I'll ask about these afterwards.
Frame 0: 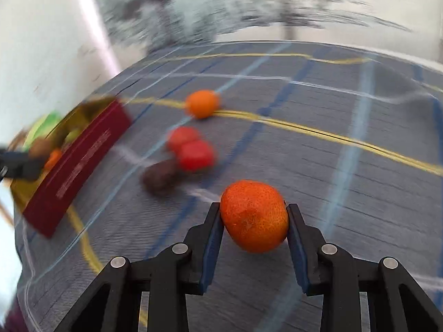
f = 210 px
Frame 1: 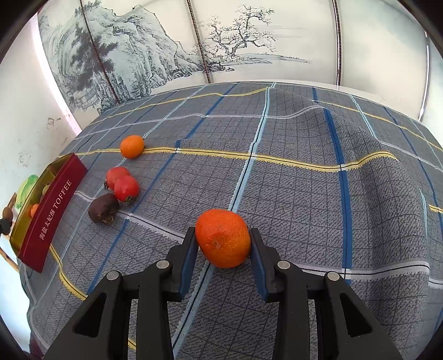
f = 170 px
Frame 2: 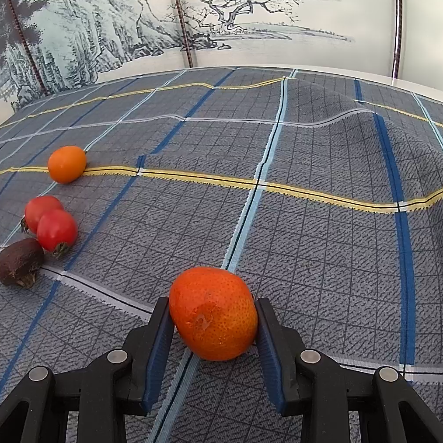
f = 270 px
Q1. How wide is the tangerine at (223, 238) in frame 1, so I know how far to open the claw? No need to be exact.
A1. 3 cm

